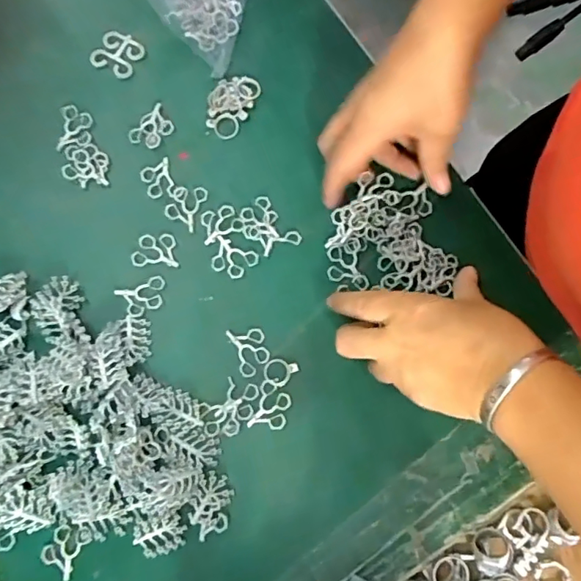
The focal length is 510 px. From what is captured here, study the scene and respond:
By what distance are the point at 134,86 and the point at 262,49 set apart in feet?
0.351

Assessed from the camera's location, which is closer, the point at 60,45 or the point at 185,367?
the point at 185,367

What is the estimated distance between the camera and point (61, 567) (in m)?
0.349

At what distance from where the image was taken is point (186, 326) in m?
0.378

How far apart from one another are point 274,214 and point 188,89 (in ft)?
0.411

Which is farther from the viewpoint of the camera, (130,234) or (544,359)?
(130,234)

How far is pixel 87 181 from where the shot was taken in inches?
15.56

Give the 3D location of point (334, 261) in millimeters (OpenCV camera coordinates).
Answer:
(33, -22, 382)

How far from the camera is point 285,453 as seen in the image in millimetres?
359

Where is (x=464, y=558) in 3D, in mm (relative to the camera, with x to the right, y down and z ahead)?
(122, 188, 360)

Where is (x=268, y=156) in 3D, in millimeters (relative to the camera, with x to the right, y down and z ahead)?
(-17, -104, 397)

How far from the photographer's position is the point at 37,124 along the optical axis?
0.408 m

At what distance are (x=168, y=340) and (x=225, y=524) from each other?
0.436 ft

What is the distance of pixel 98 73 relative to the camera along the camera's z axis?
0.413 m

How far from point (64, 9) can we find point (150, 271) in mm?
235

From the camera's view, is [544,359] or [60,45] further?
[60,45]

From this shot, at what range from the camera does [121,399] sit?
0.349 metres

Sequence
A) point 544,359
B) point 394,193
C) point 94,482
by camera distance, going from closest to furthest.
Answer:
point 544,359
point 94,482
point 394,193

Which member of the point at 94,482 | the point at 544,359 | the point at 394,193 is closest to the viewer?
the point at 544,359

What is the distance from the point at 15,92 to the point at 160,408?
0.905 ft

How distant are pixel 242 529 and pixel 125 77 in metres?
0.353

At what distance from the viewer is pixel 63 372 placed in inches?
13.65

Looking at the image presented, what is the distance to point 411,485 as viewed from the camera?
360 mm
